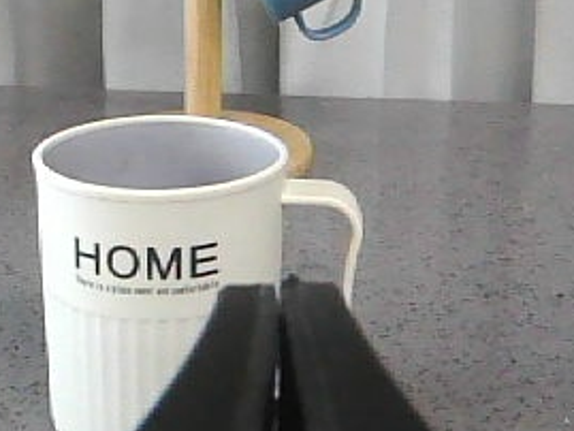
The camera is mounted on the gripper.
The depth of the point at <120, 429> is 343 millimeters.
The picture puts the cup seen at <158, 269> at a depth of 319 millimeters.
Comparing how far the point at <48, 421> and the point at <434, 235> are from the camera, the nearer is the point at <48, 421>.
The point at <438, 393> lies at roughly 401 millimeters from the camera.
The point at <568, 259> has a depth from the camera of 516 millimeters.
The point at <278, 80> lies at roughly 786 millimeters from the camera.
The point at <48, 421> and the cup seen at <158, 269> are 92 millimeters apart.
